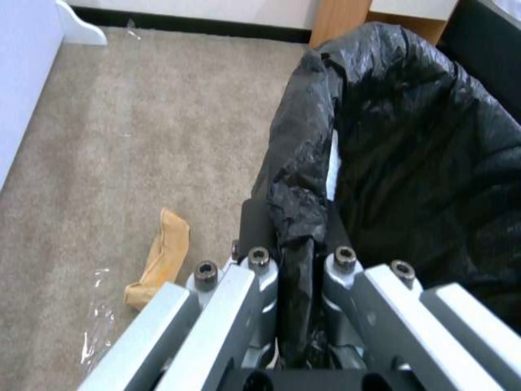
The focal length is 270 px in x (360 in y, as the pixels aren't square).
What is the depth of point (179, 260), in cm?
56.0
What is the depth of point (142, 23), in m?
1.082
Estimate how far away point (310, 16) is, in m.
1.251
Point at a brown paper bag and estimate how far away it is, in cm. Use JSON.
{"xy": [160, 258], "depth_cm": 55.8}
